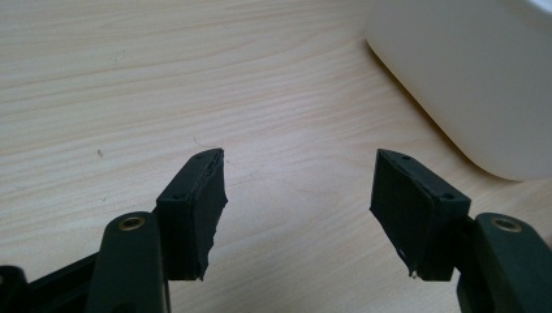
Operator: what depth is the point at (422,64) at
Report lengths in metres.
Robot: around 0.18 metres
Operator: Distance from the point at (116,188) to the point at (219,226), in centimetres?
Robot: around 6 centimetres
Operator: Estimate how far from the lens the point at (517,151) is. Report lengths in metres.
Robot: around 0.15 metres
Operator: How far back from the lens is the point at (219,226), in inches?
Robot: around 6 inches
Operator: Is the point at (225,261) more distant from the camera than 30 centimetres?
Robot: no
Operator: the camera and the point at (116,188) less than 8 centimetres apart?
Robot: no
